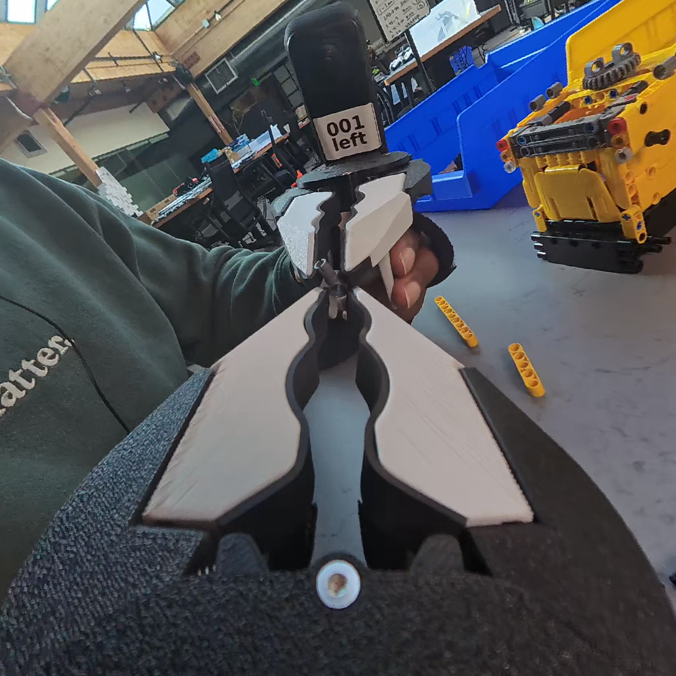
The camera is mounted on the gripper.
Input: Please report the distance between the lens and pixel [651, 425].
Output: 17.0 cm
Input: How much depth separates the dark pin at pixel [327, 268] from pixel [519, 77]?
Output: 23.6 cm
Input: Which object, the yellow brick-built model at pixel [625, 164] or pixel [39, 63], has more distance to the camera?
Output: pixel [39, 63]
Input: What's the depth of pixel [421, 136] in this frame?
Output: 57.1 cm
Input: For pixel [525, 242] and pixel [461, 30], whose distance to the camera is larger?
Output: pixel [461, 30]
